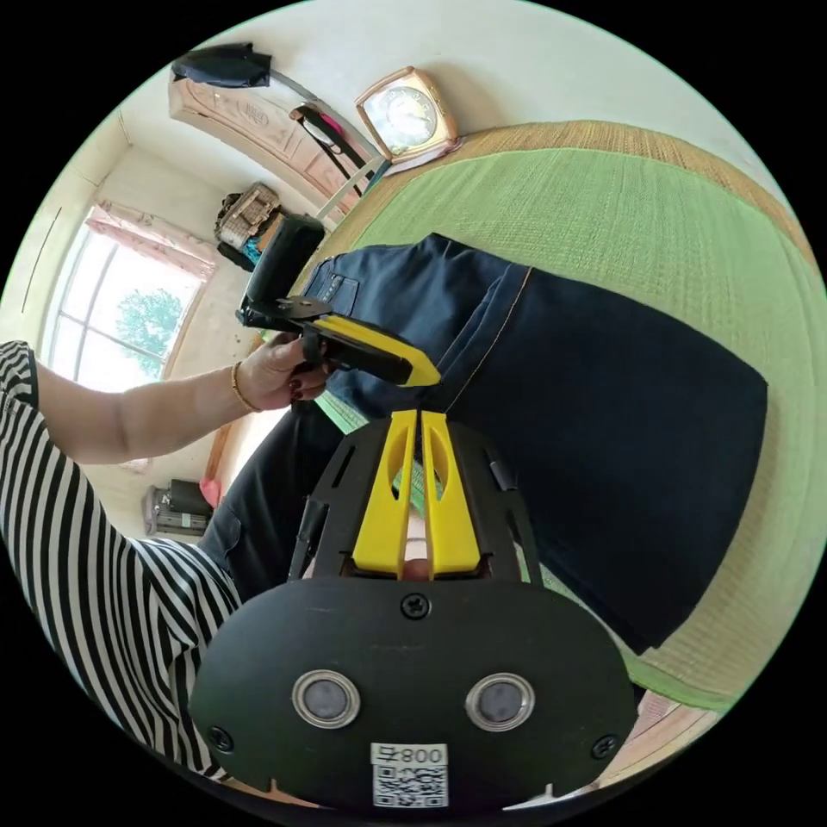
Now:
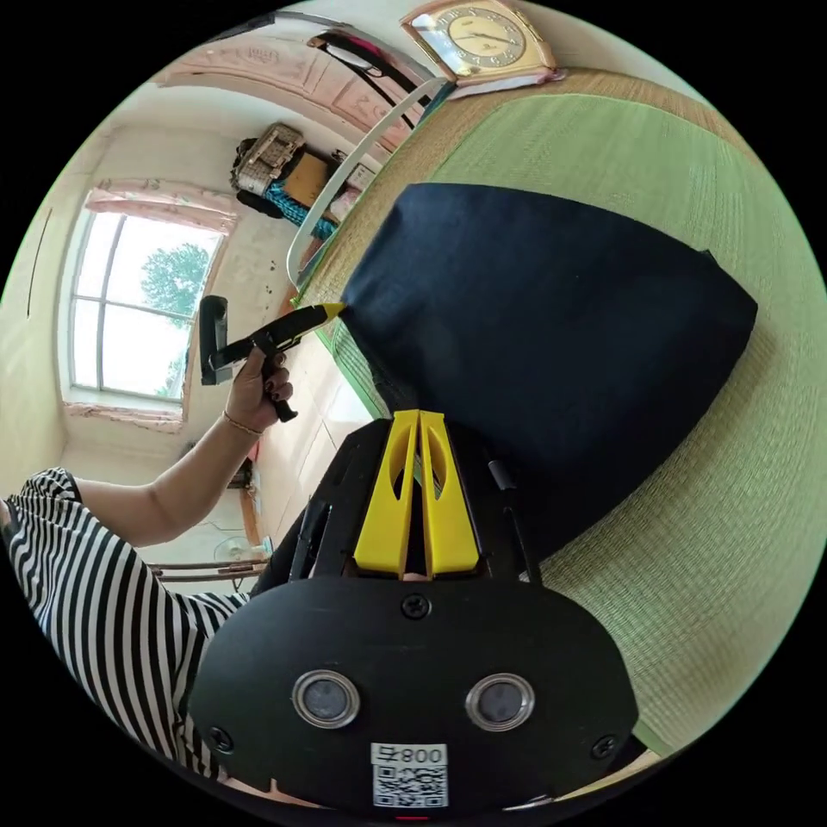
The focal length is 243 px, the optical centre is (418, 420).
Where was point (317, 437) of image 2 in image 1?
hidden
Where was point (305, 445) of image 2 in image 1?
hidden
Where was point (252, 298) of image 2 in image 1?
[222, 345]
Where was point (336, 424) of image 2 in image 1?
hidden
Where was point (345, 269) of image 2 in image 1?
hidden
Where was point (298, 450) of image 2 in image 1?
hidden
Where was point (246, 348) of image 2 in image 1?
moved
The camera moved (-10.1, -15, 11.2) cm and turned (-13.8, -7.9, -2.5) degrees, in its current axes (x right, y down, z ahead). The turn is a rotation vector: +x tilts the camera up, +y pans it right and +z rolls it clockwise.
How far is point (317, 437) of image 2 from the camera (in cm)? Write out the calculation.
Match in image 1: hidden, so can't triangulate
Depth ≈ 150.2 cm
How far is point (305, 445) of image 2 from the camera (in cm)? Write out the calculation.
Match in image 1: hidden, so can't triangulate
Depth ≈ 161.4 cm
